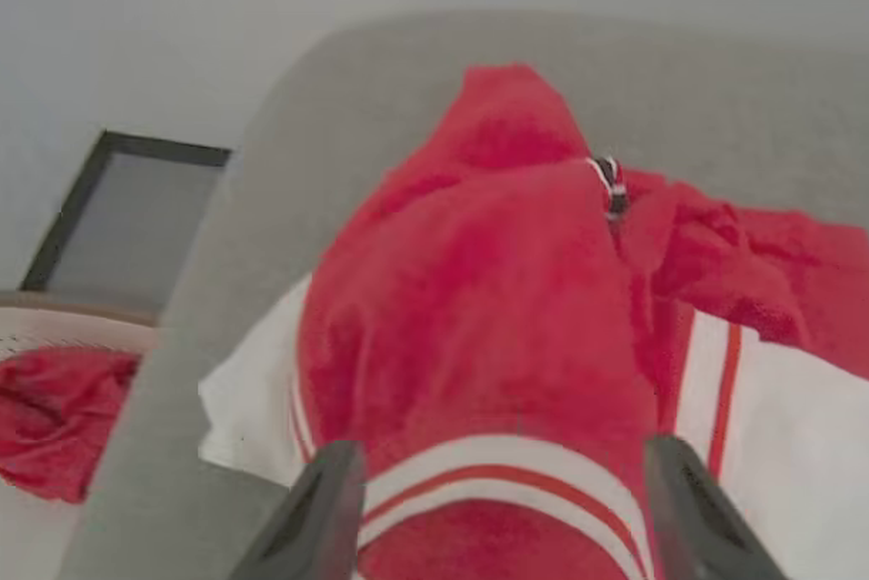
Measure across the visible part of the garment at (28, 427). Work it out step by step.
Physical size ≈ 11.1 cm
Edges: (7, 480), (62, 346)
Size in pixels = √((62 − 7)² + (480 − 346)²) = 145 px
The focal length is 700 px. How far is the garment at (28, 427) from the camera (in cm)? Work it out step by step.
Depth = focal length × physical size / size in pixels = 700 × 11.1 / 145 = 53.6 cm
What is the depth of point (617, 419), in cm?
18.2
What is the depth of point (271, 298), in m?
0.294
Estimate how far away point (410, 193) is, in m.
0.238
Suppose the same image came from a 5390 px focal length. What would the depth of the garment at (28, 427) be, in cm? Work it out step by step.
Depth = focal length × physical size / size in pixels = 5390 × 11.1 / 145 = 412.6 cm
